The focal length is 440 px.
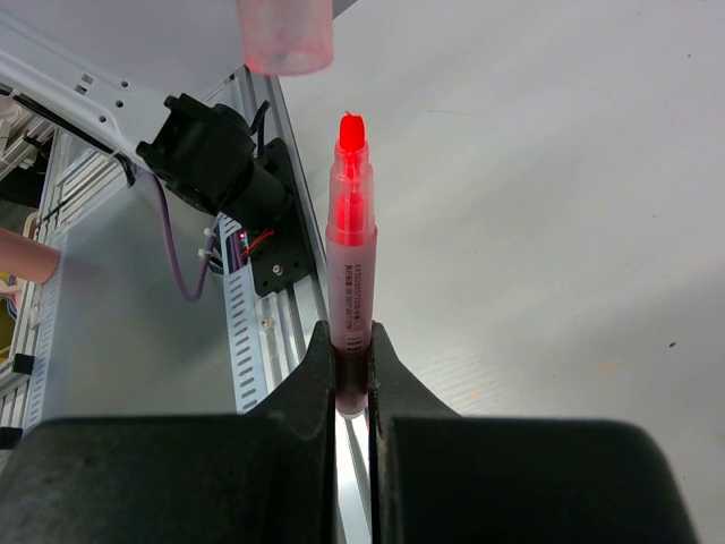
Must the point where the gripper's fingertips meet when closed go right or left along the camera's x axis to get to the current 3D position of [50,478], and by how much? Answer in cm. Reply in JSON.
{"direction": "left", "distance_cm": 2.1}

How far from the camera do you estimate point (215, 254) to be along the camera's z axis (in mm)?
523

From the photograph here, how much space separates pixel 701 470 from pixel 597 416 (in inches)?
2.10

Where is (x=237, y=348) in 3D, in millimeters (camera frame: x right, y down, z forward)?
(-124, 76, 446)

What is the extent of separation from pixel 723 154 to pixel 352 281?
0.312m

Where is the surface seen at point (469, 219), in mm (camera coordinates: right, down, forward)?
(90, -44, 364)

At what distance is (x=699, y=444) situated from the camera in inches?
9.35

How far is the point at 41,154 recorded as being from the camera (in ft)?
3.553

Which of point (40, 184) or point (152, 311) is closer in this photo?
point (152, 311)

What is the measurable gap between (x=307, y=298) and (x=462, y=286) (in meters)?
0.152

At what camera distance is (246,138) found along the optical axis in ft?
1.298

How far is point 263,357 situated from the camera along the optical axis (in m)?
0.423

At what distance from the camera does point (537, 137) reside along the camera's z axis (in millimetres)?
360

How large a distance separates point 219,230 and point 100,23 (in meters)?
0.321

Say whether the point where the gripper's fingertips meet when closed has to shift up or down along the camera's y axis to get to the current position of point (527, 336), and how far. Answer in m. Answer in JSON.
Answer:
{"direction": "down", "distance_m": 0.023}

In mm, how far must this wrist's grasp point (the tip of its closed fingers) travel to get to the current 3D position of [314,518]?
90

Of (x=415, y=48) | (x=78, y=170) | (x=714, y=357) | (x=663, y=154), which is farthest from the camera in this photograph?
(x=78, y=170)

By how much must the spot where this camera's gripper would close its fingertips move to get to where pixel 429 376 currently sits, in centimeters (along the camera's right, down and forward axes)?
(5.4, 5.7, 18.3)

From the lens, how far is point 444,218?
37.8cm

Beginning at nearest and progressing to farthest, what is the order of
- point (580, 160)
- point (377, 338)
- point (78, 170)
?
point (377, 338) → point (580, 160) → point (78, 170)

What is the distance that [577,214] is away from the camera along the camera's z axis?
32.0 cm

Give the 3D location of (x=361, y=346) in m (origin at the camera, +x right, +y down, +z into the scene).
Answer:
(0.000, 0.019, 0.117)

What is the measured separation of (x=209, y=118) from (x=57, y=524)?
387 mm

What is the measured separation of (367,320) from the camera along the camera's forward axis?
11.1cm

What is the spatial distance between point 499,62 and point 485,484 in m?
0.451

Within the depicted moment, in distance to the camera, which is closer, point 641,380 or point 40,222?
point 641,380

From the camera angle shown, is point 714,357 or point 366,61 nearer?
point 714,357
